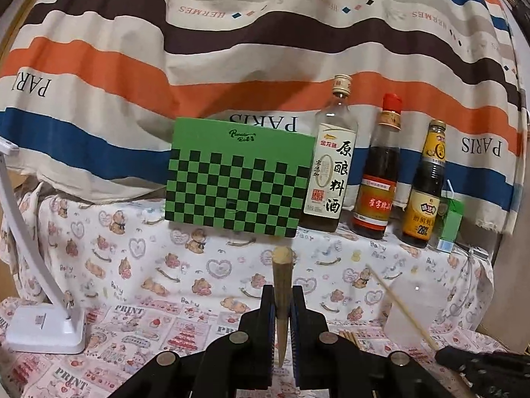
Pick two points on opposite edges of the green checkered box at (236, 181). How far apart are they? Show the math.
Real span ≈ 12.9 cm
Opposite edges: (229, 229), (246, 125)
Span in pixels = √((246 − 229)² + (229 − 125)²) = 105 px
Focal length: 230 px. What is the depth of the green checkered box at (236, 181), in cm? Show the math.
Distance from the camera = focal length × real span ÷ span in pixels = 230 × 12.9 ÷ 105 = 28.3 cm
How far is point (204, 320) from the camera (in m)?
0.315
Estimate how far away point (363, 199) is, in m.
0.370
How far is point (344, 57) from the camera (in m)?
0.334
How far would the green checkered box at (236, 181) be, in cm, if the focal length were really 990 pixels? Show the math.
Distance from the camera = focal length × real span ÷ span in pixels = 990 × 12.9 ÷ 105 = 121.6 cm
